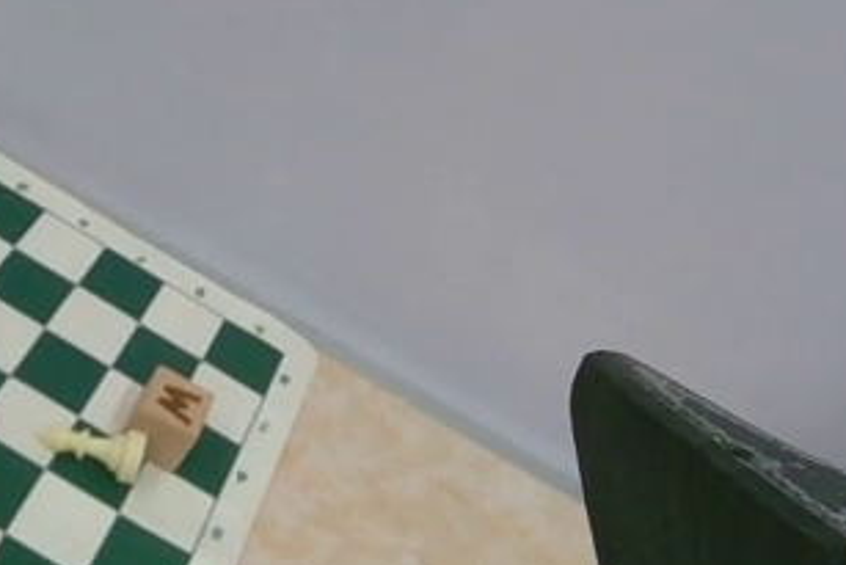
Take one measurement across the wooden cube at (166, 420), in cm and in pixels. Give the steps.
True span ≈ 4.0 cm
Edges: (146, 457), (190, 380)
Apparent span = √((190 - 146)² + (457 - 380)²) = 89 px
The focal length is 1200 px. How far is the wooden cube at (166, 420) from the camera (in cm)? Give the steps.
Distance from the camera = focal length · true span / apparent span = 1200 · 4.0 / 89 = 53.9 cm
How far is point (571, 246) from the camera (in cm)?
61.4
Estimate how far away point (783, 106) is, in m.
0.545
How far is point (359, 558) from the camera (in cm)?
56.8
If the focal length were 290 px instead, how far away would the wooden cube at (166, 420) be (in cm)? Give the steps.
Distance from the camera = focal length · true span / apparent span = 290 · 4.0 / 89 = 13.0 cm
